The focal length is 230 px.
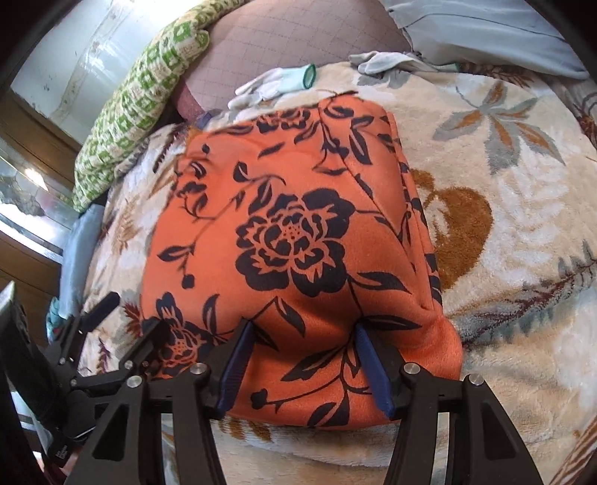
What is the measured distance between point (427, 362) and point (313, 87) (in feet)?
1.20

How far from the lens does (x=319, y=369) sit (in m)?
0.11

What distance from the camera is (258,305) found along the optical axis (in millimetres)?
117

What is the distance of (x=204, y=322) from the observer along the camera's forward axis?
0.13 metres

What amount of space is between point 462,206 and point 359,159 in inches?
3.62

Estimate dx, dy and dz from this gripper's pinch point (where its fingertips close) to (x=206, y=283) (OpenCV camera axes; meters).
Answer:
(-0.060, -0.024, 0.003)

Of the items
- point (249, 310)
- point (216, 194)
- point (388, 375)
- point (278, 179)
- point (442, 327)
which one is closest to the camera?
point (388, 375)

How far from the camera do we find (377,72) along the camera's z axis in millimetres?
221

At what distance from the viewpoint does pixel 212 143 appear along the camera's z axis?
0.634ft

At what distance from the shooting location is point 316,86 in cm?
27.1

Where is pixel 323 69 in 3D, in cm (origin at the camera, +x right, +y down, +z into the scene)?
(3.5, -31.9, 27.6)

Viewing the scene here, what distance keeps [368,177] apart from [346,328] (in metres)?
0.08

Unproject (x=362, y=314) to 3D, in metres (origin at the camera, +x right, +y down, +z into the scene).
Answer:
(0.028, 0.024, 0.102)

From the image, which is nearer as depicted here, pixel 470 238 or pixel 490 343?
pixel 490 343

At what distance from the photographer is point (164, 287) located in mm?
146

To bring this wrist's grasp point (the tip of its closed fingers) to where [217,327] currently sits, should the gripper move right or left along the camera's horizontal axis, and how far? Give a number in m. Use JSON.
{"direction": "left", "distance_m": 0.051}

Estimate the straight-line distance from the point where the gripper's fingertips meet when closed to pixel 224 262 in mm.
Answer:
61

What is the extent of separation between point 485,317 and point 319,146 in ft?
0.52

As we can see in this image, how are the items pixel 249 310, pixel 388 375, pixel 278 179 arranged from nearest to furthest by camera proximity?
1. pixel 388 375
2. pixel 249 310
3. pixel 278 179

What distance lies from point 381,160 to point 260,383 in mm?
145

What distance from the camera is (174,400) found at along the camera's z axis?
5.7 cm

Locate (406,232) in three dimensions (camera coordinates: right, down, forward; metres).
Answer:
(0.058, -0.017, 0.117)

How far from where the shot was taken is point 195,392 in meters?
0.06

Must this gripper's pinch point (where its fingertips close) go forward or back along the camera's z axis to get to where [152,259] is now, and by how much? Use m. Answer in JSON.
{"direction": "forward", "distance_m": 0.032}

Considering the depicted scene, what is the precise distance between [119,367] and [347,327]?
0.15 meters

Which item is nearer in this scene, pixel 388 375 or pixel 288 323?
pixel 388 375

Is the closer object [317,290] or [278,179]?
[317,290]
